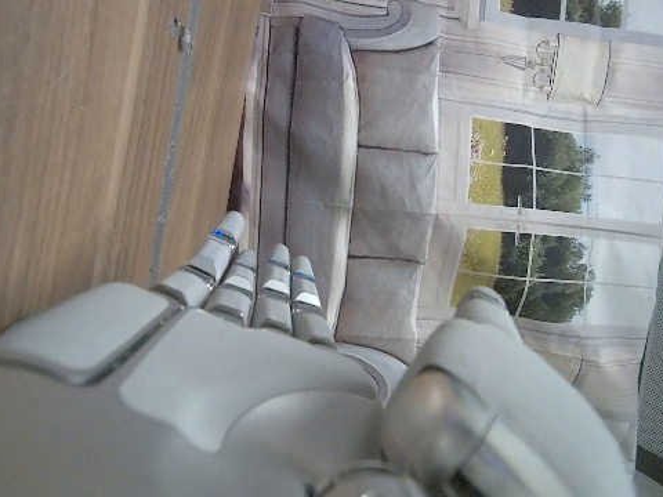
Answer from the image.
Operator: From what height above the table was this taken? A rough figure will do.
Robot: It's 12 centimeters up.
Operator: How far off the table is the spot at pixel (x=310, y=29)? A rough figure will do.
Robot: Its height is 9 centimeters.
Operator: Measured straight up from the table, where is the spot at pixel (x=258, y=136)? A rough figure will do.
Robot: Its height is 3 centimeters.
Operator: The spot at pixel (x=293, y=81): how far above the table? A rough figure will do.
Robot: Its height is 8 centimeters.
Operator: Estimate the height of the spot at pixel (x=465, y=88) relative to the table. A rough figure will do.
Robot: Its height is 39 centimeters.
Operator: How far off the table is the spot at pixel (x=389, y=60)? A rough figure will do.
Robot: It's 24 centimeters up.
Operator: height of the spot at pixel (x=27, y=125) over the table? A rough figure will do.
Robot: It's 0 centimeters up.
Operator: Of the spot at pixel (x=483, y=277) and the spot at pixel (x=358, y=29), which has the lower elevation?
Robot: The spot at pixel (x=358, y=29) is lower.
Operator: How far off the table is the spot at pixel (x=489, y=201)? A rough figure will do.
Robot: It's 46 centimeters up.
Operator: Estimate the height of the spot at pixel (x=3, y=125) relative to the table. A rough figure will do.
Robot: It's 0 centimeters up.
